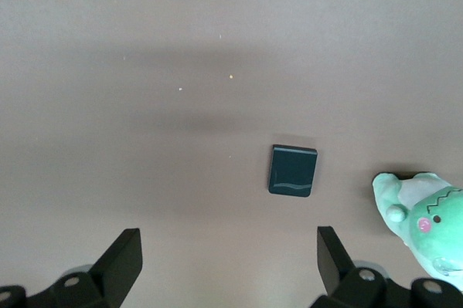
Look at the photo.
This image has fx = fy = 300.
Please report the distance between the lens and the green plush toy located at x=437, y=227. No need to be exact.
14 inches
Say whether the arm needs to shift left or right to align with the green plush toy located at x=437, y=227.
right
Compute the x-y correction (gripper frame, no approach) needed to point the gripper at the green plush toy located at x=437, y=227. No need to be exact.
9 inches to the right, then 3 inches down
